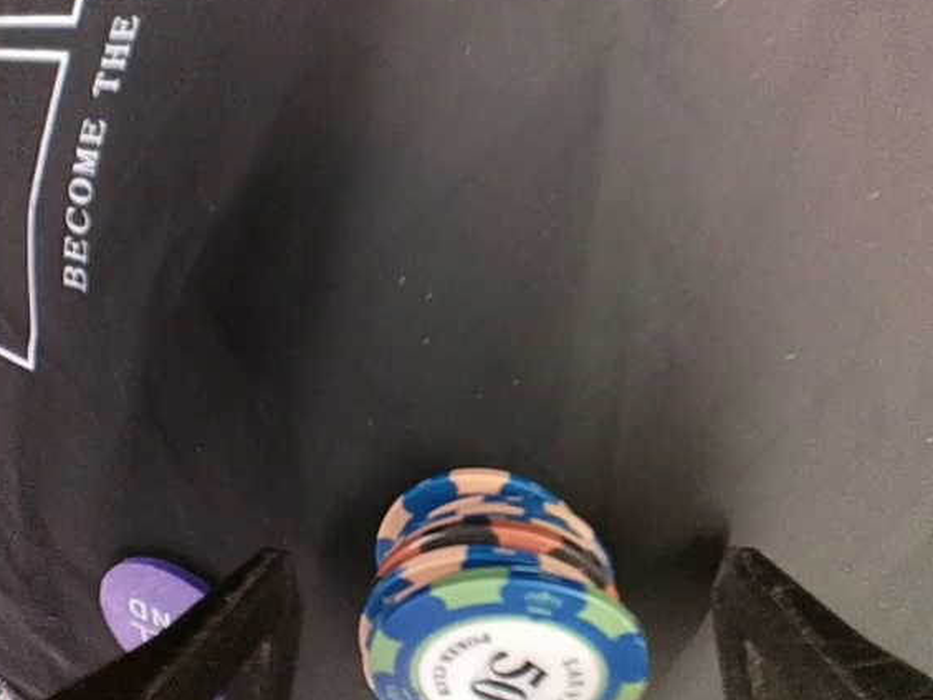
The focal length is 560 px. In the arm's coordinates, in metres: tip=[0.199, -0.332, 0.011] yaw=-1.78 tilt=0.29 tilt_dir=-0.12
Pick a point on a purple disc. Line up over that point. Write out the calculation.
Purple disc: at (144, 594)
Where the gripper would land: (508, 584)
Gap right in the image ~ -0.087 m
Gap up in the image ~ -0.020 m
Image right, in the arm's axes = (cos(yaw), sin(yaw)) = (cos(-1.78), sin(-1.78)) = (-0.208, -0.978)
Image up, in the arm's axes = (-sin(yaw), cos(yaw)) = (0.978, -0.208)
Move = gap right * image right + gap up * image up = -0.087 * (-0.208, -0.978) + (-0.020) * (0.978, -0.208) = (-0.001, 0.089) m
New position = tip + move = (0.199, -0.332) + (-0.001, 0.089) = (0.198, -0.243) m
Length of the move = sqrt((-0.001)**2 + 0.089**2) = 0.089 m
Already lined up (within 0.02 m)? 0.089 >= 0.02, so no
